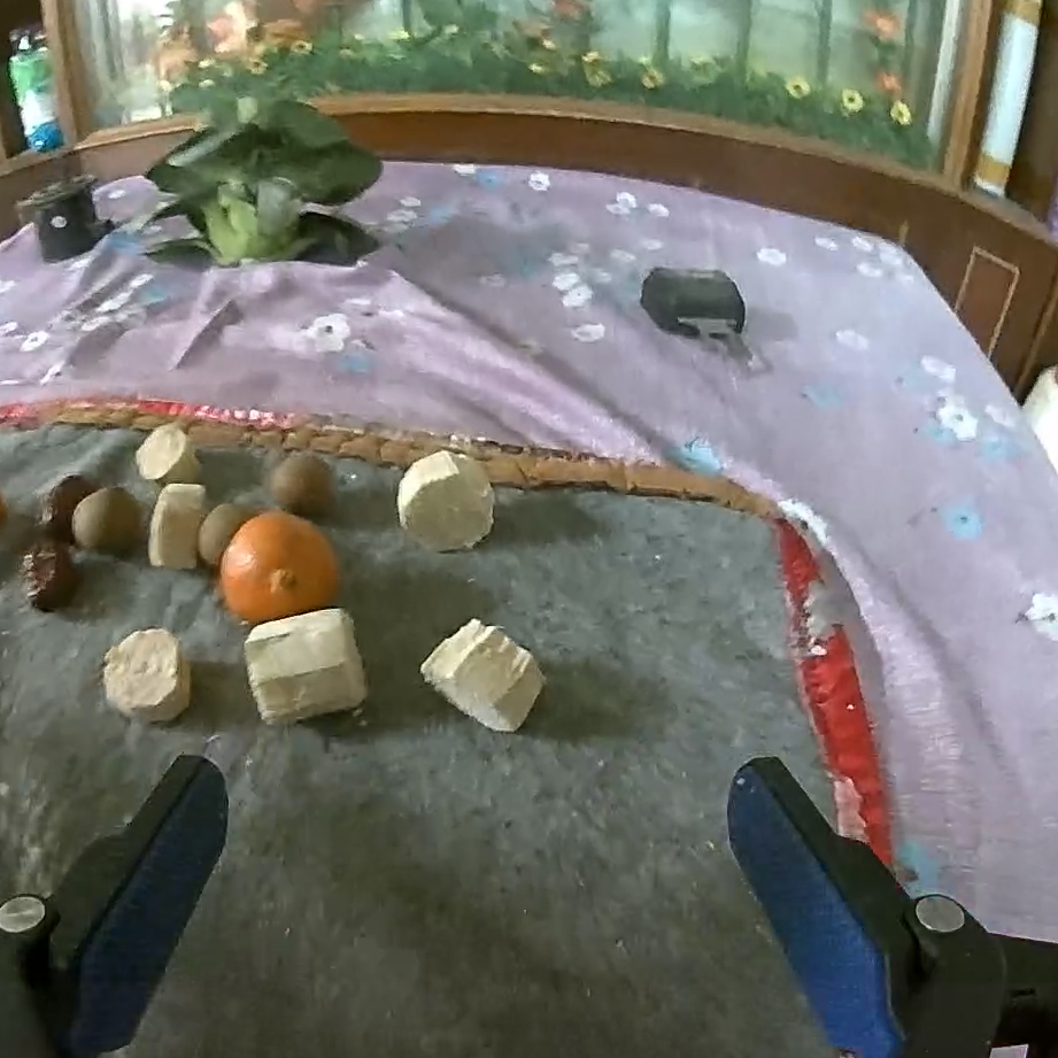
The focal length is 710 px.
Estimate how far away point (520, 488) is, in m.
0.25
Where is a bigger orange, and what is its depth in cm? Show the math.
Location: (277, 566)
Opposite edges: (219, 578), (333, 551)
Span in pixels = sqrt((333 - 219)^2 + (578 - 551)^2) = 117 px
Actual span ≈ 3.4 cm
Distance from the camera = focal length * actual span / span in pixels = 710 * 3.4 / 117 = 20.6 cm
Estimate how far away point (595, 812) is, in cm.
16.9
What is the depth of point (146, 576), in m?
0.23
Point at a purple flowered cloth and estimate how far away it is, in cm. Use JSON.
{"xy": [998, 634], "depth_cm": 20.7}
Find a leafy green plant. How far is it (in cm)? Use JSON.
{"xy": [259, 172], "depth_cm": 37.2}
